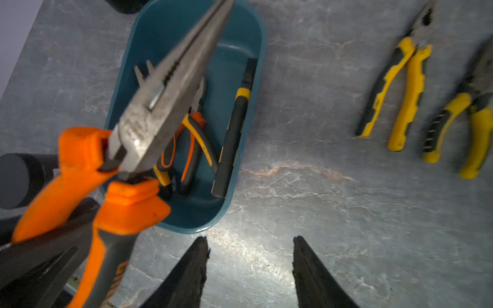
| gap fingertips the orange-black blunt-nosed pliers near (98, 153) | 83 millimeters. |
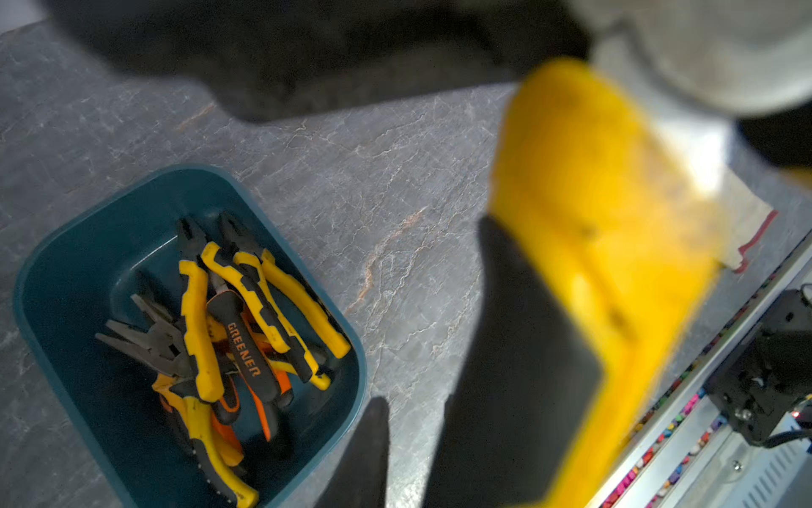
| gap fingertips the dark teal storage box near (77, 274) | 301 millimeters. |
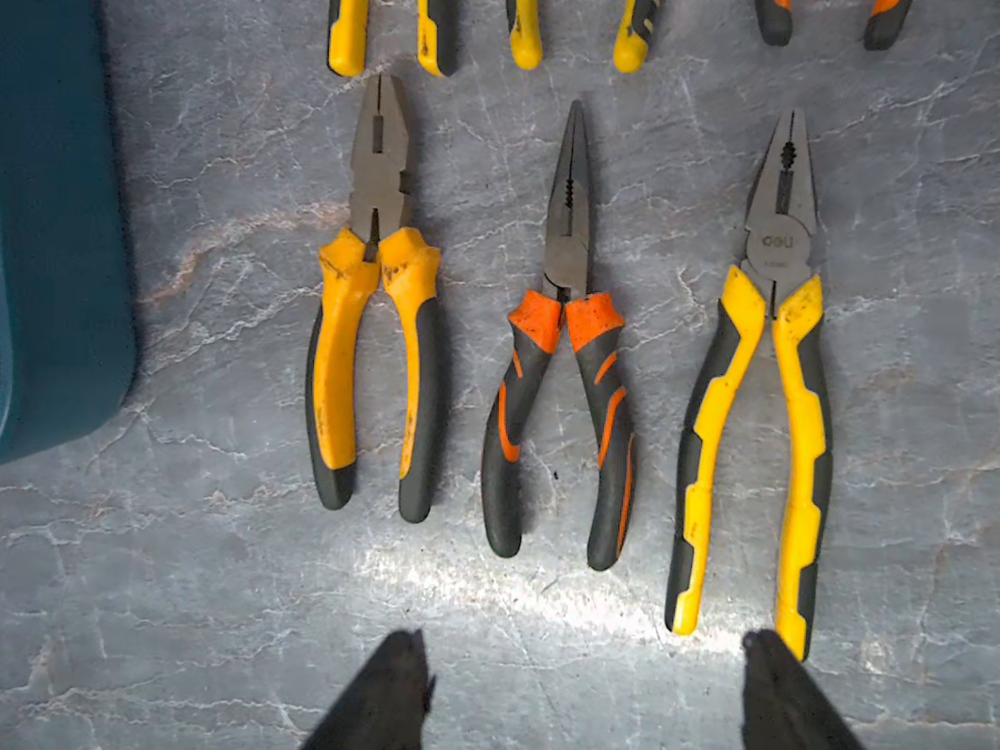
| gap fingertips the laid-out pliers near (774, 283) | 152 millimeters. |
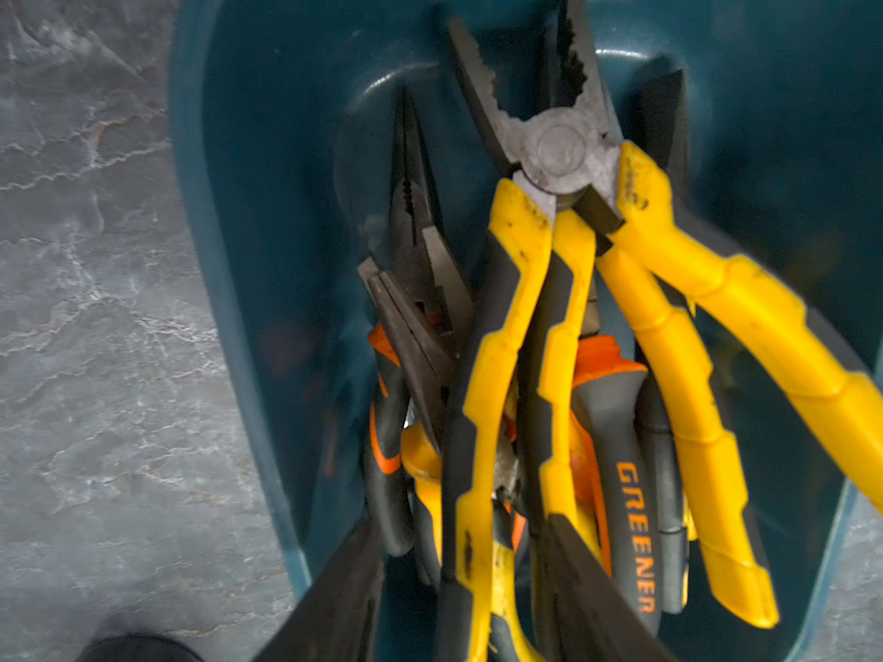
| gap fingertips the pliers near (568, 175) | 87 millimeters. |
